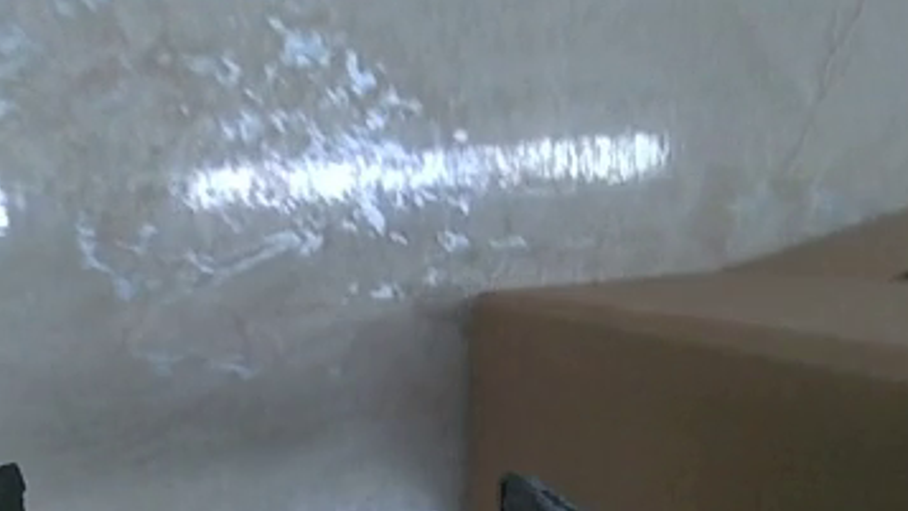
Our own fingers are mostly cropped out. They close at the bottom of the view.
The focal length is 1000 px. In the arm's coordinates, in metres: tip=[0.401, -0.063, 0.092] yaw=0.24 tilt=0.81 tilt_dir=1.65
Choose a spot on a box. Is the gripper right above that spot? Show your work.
Box: pixel (850, 425)
Where the gripper would land: (213, 416)
Error right in the picture ≈ 0.072 m
Error up in the picture ≈ 0.013 m
Picture right, in the arm's axes = (cos(yaw), sin(yaw)) = (cos(0.24), sin(0.24)) = (0.971, 0.238)
Picture up, in the arm's axes = (-sin(yaw), cos(yaw)) = (-0.238, 0.971)
Move = error right × picture right + error up × picture up = 0.072 × (0.971, 0.238) + 0.013 × (-0.238, 0.971) = (0.067, 0.030) m
New position = tip + move = (0.401, -0.063) + (0.067, 0.030) = (0.468, -0.033) m
Distance to move = √(0.067² + 0.030²) = 0.073 m
Lined up (within 0.02 m)? 0.073 ≥ 0.02, so no
